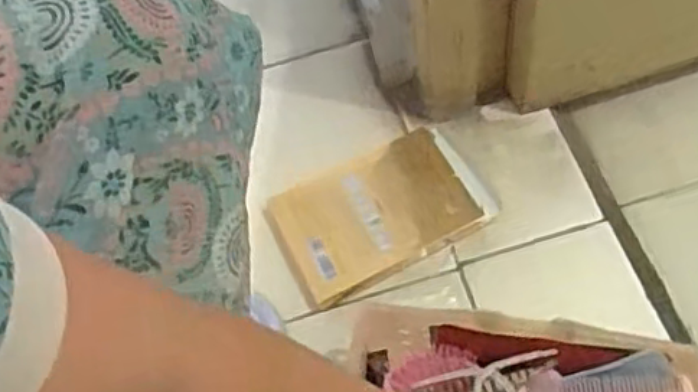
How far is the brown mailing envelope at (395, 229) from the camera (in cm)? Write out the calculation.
Opposite edges: (284, 259), (469, 167)
Physical size: about 20.2 cm
Size in pixels = sqrt((469 - 284)^2 + (259 - 167)^2) = 207 px
Focal length: about 830 px
Depth = focal length * physical size / size in pixels = 830 * 20.2 / 207 = 81.0 cm
